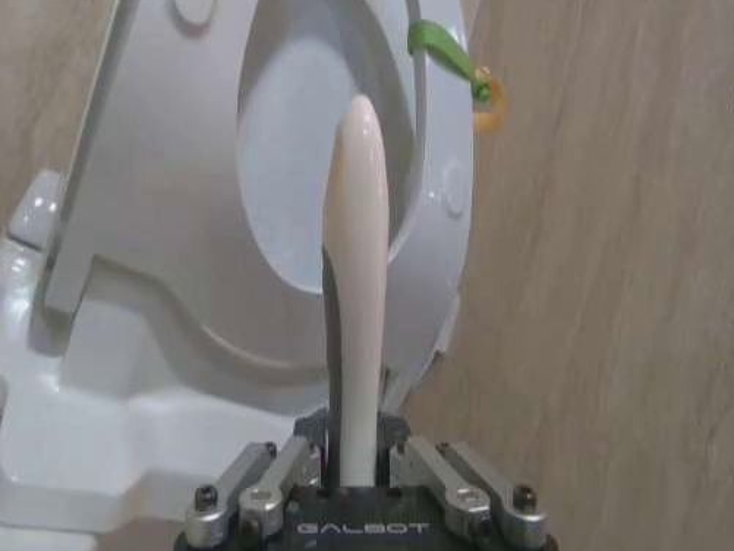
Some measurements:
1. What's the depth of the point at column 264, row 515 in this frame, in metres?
0.119 m
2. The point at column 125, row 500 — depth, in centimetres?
34.8 cm
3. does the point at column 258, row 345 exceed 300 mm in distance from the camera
Yes
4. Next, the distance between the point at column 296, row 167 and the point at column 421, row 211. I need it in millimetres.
140 mm
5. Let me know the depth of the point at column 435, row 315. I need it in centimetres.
53.4 cm
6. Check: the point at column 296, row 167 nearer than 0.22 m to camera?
No
